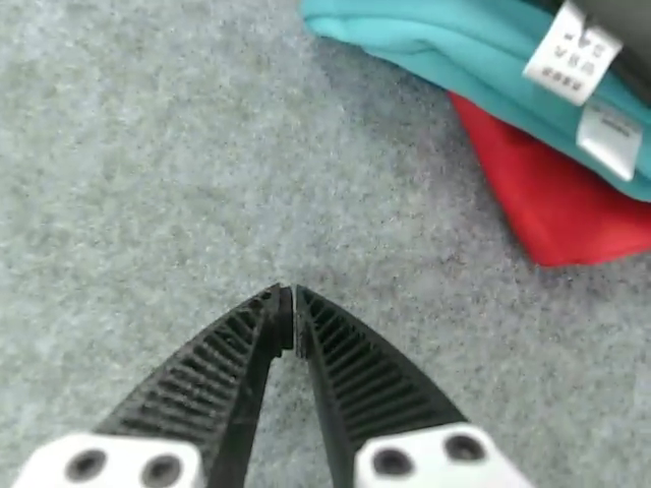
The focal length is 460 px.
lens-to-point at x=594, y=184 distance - 12.4 centimetres.
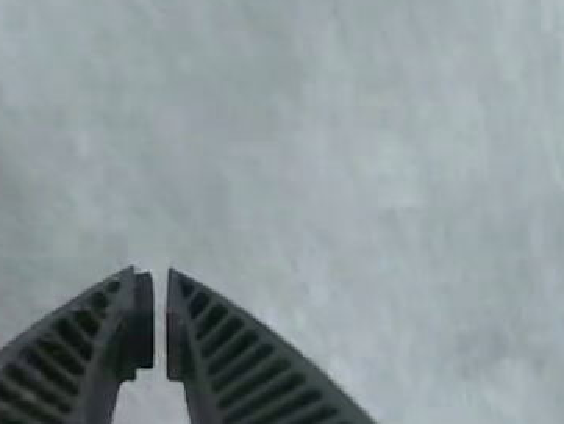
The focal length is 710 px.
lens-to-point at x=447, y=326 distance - 27.2 centimetres.
